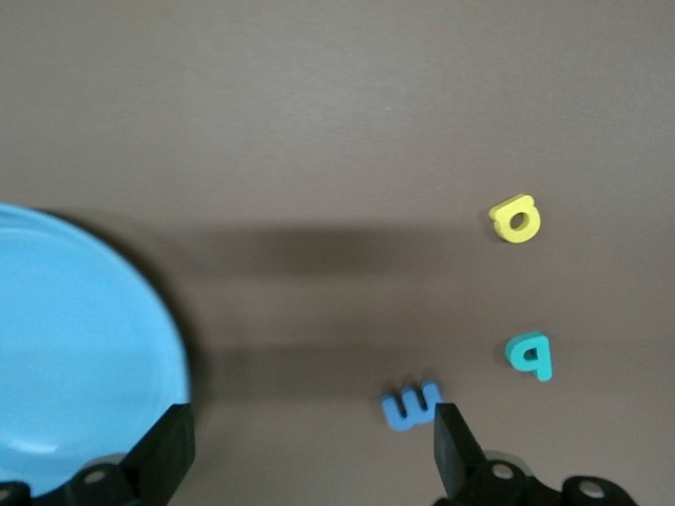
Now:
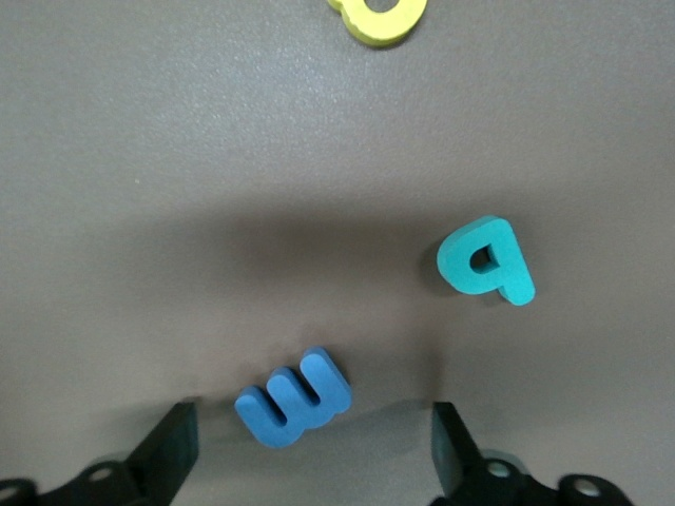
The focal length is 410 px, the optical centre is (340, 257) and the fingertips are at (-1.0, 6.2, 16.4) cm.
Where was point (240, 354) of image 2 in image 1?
[386, 375]
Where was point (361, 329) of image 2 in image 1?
[456, 375]
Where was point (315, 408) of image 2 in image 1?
[424, 412]
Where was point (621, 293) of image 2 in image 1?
[594, 385]
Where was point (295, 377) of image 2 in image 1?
[418, 394]
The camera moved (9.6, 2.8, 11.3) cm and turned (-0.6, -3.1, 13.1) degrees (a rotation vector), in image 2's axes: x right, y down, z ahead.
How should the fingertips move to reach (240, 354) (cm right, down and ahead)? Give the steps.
Same point in image 1: (386, 375)
Lens distortion: small
With the camera's turn undone = (386, 375) rotated by (0.6, 3.1, -13.1) degrees = (434, 355)
Disparity in x = 434 - 240 = 194 px
Pixels from centre = 434 - 340 = 94 px
Depth = (focal length · move right - pixels from centre · move ahead) / disparity = (410 · 9.6 - 94 · 11.3) / 194 = (3936 - 1062.2) / 194 = 2873.8 / 194 = 14.8 cm
Right of the camera = (x - centre x) · depth / focal length = (240 - 340) · 14.8 / 410 = -3.6 cm
Down from the camera = (y - centre y) · depth / focal length = (354 - 257) · 14.8 / 410 = 3.5 cm
From the fingertips = (right, down, depth) - fingertips = (-3.6, 3.5, 14.8) - (-1.0, 6.2, 16.4) = (-2.6, -2.7, -1.6) cm
Is that point where the fingertips would close? no
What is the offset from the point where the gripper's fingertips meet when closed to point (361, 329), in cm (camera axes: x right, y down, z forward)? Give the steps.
Same point in image 1: (456, 375)
Lens distortion: small
With the camera's turn undone = (456, 375) rotated by (0.6, 3.1, -13.1) degrees = (504, 340)
Disparity in x = 504 - 361 = 143 px
Pixels from centre = 504 - 340 = 164 px
Depth = (focal length · move right - pixels from centre · move ahead) / disparity = (410 · 9.6 - 164 · 11.3) / 143 = (3936 - 1853.2) / 143 = 2082.8 / 143 = 14.6 cm
Right of the camera = (x - centre x) · depth / focal length = (361 - 340) · 14.6 / 410 = 0.7 cm
Down from the camera = (y - centre y) · depth / focal length = (329 - 257) · 14.6 / 410 = 2.6 cm
From the fingertips = (right, down, depth) - fingertips = (0.7, 2.6, 14.6) - (-1.0, 6.2, 16.4) = (1.7, -3.6, -1.8) cm
Is that point where the fingertips would close? no
